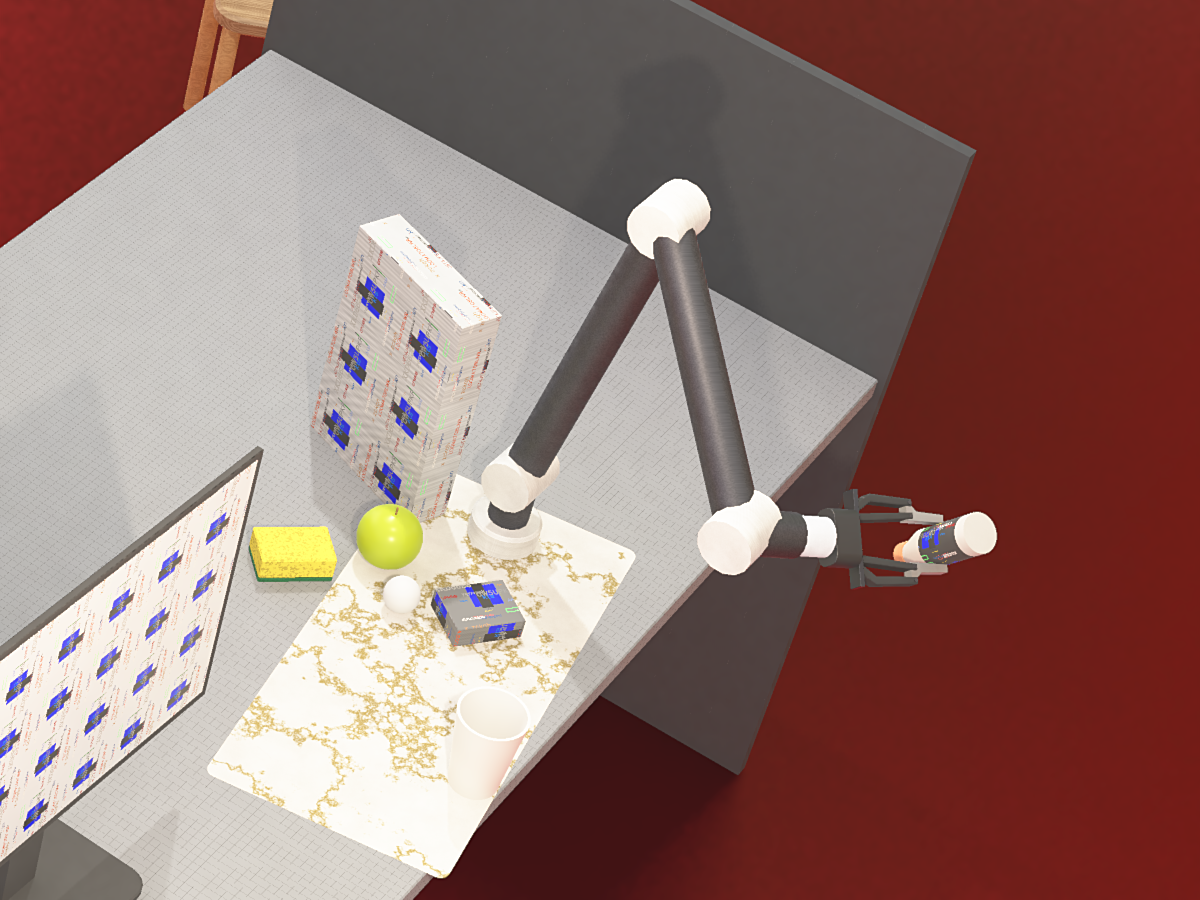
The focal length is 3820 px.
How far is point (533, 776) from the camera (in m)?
5.241
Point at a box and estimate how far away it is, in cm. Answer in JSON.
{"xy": [404, 368], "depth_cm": 436.7}
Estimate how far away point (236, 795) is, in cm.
406.8
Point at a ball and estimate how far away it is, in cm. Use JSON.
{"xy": [401, 594], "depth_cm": 431.3}
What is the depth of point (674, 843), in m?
5.208
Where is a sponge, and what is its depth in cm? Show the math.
Pixel: (292, 554)
Edges: (250, 554), (335, 554)
Size in pixels = 335 - 250 = 85 px
Real size ~ 9.6 cm
Depth = focal length * real size / size in pixels = 3820 * 9.6 / 85 = 431.4 cm
